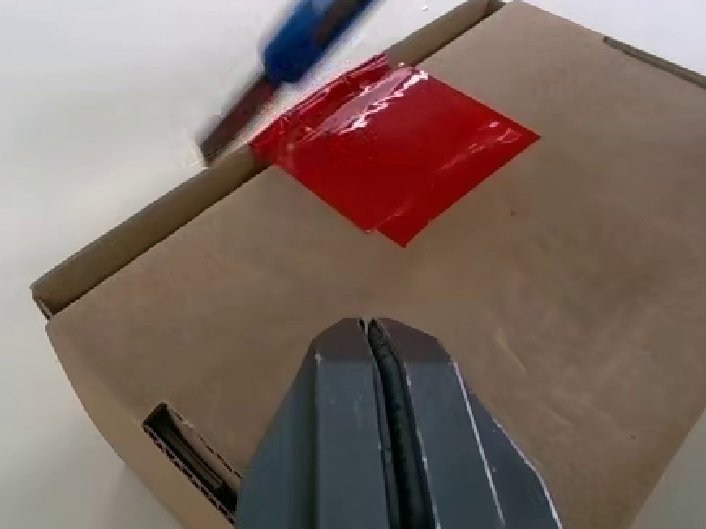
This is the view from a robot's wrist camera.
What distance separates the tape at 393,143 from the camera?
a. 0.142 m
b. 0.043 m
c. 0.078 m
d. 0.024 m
a.
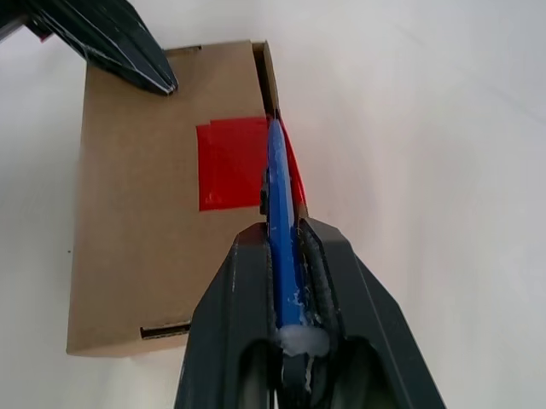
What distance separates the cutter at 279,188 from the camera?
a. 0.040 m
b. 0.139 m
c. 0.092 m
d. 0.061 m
c.
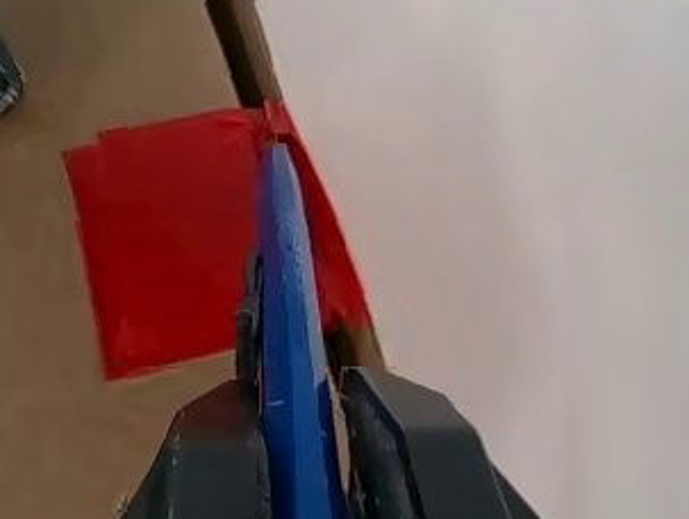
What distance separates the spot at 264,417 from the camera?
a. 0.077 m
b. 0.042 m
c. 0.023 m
a.
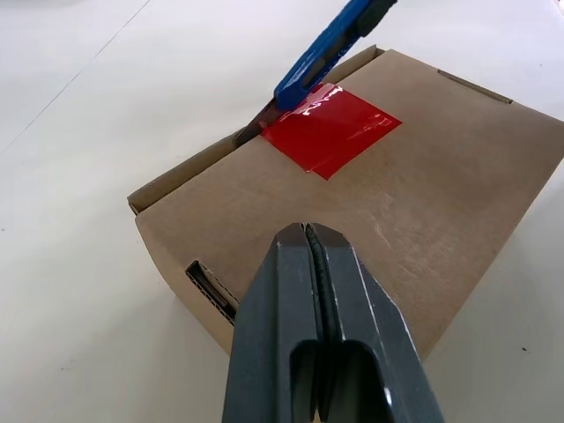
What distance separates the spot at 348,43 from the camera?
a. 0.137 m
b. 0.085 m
a.
